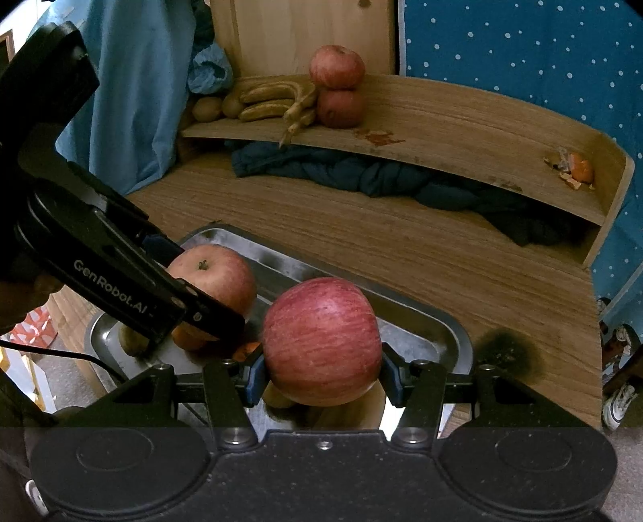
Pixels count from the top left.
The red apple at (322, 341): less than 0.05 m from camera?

nope

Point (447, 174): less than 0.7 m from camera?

yep

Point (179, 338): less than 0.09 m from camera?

nope

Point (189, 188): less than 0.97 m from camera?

yep

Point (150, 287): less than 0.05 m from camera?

nope

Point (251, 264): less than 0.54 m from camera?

yep

